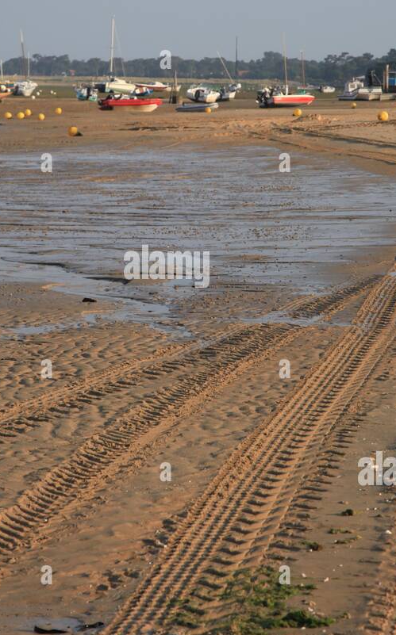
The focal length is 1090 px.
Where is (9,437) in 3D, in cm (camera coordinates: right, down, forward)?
(-134, 85, 774)

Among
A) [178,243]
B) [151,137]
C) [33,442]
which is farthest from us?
[151,137]

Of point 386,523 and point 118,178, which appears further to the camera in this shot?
point 118,178

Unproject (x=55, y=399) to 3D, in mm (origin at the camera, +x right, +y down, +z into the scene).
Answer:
(-1144, 658, 8800)

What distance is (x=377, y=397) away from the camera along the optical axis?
339 inches

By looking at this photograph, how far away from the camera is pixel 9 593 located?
5.33 meters

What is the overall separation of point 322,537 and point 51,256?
37.2 feet

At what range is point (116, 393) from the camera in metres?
8.97

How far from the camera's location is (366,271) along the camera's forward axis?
48.6 ft

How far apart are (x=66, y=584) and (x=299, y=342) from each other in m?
5.68

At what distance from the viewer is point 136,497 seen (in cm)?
657

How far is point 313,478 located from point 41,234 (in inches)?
512

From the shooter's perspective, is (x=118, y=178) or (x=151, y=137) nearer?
(x=118, y=178)

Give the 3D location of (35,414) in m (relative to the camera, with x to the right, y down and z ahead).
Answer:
(-1.24, 0.74, 8.35)

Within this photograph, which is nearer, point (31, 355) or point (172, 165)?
point (31, 355)

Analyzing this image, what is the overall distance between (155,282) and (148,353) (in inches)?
163

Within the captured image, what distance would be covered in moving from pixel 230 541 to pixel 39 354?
192 inches

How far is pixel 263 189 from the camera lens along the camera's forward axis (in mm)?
26160

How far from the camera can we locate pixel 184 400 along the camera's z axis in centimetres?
873

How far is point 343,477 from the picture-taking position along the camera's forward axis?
266 inches

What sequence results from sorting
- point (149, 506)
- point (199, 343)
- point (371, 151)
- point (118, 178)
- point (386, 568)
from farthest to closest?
point (371, 151) → point (118, 178) → point (199, 343) → point (149, 506) → point (386, 568)

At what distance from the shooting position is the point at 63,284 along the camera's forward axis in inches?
561

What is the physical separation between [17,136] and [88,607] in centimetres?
4758
